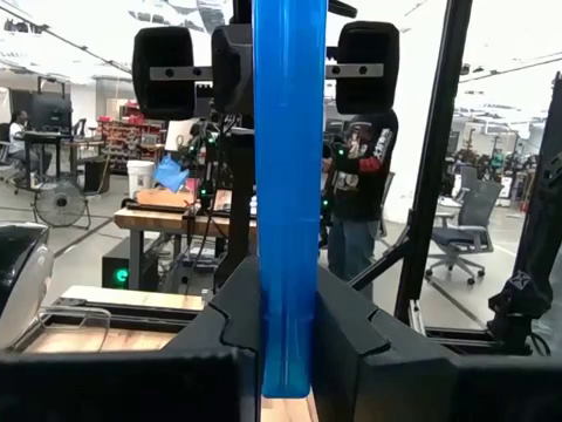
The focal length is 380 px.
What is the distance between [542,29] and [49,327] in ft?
18.720

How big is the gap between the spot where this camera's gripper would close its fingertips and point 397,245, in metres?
0.721

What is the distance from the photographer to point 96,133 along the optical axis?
5.529m

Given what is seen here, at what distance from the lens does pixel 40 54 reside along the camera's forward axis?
5163 mm

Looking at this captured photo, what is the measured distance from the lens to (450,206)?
4834 millimetres

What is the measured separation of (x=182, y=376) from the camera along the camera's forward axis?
3.3 cm

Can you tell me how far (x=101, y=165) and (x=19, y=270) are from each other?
5844 millimetres

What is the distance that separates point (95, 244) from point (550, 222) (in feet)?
13.250

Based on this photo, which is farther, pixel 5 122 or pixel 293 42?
pixel 5 122

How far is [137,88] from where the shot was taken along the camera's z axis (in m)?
0.269

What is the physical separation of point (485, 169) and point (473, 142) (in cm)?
39.5

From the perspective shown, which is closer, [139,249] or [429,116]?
[429,116]

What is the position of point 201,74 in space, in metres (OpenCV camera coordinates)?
(-0.059, -0.101, 0.277)

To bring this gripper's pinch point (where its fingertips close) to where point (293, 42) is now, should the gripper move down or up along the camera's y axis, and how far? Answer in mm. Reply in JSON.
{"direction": "up", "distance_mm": 52}

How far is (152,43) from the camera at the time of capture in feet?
0.844

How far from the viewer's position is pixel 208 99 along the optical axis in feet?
0.929

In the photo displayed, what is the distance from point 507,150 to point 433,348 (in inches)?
236.65

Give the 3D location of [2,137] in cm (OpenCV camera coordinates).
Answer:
(-405.2, -106.8, 522.0)

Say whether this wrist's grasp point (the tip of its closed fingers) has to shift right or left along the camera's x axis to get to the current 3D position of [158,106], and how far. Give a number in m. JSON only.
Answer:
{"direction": "left", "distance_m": 0.095}

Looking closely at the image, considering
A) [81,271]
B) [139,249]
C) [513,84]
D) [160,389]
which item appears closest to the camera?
[160,389]

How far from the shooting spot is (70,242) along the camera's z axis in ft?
12.792

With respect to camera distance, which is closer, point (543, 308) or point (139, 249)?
point (543, 308)

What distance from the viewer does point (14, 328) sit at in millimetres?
302

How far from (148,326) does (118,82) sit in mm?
5624

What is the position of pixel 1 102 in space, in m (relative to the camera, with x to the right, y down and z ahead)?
(-4.065, -1.579, 5.214)

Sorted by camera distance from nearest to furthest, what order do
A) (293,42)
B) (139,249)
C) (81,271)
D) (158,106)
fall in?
(293,42) < (158,106) < (139,249) < (81,271)

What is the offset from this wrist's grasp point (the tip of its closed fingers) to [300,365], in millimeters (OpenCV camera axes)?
(2, 15, -25)
